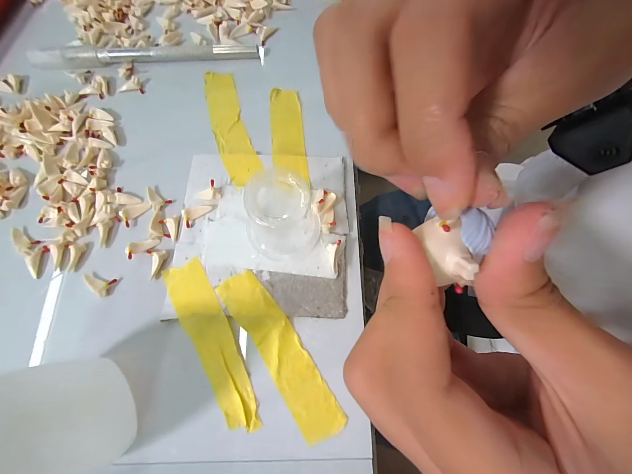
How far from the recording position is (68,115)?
0.17 meters

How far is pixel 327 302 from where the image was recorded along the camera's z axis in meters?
0.14

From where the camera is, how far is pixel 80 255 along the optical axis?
0.481ft

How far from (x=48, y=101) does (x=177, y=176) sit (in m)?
0.10

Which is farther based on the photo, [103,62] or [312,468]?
[103,62]

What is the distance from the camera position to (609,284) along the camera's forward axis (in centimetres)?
17.0

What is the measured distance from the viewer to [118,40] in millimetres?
191

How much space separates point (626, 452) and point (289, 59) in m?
0.23

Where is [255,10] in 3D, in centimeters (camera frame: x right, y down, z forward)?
(-4.4, -16.4, 20.0)

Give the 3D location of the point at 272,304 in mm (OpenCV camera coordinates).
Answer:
(-22, 33, 137)

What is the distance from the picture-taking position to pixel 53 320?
138 millimetres

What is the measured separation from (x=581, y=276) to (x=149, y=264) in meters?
0.26

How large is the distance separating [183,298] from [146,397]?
4.6 cm

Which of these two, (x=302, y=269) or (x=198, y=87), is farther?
(x=198, y=87)

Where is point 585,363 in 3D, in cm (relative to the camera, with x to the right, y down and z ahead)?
(6.7, 3.1, 6.9)

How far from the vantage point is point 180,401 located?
0.13 meters

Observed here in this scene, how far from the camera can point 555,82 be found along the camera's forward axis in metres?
0.07

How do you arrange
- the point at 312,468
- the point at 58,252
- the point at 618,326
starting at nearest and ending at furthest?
the point at 312,468 < the point at 58,252 < the point at 618,326

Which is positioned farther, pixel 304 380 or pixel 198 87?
pixel 198 87

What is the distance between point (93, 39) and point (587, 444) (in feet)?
1.04

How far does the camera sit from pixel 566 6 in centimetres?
7.1

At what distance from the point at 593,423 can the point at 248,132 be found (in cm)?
18.8

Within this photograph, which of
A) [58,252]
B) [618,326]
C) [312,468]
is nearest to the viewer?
[312,468]
